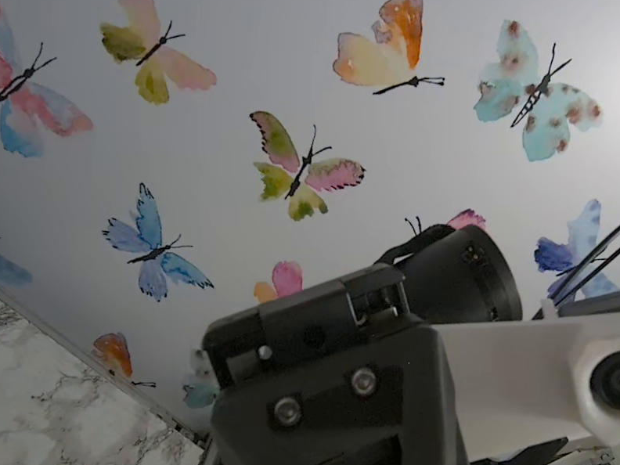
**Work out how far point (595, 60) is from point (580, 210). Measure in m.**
Close to 0.163 metres.

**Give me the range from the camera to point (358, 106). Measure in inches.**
25.4 inches, roughly.

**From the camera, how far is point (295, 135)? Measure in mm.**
Maybe 667 millimetres.

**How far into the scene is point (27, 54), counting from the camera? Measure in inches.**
Roughly 26.8 inches from the viewpoint.

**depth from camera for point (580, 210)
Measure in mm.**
Looks like 639 millimetres.

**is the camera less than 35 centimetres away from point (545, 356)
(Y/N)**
Y.

